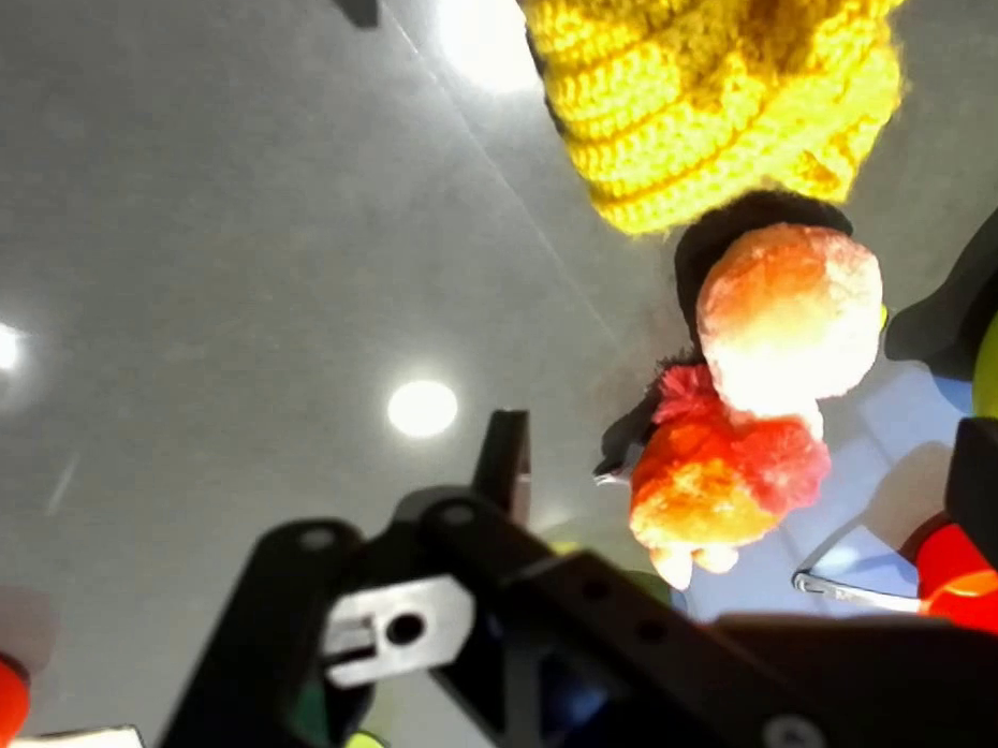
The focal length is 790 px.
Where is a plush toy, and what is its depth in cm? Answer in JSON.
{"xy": [750, 437], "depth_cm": 36.7}
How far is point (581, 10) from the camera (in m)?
0.252
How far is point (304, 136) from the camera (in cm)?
30.3
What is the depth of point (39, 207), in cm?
30.0
